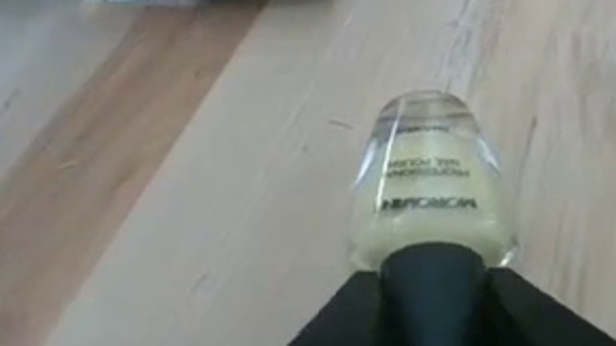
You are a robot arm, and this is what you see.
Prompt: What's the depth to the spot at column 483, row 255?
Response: 0.101 m.

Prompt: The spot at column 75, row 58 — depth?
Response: 0.152 m.

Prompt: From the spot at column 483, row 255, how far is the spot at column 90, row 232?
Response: 0.068 m.

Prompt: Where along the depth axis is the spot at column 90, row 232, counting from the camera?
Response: 0.124 m.

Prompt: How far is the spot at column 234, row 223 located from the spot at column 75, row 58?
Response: 0.058 m.

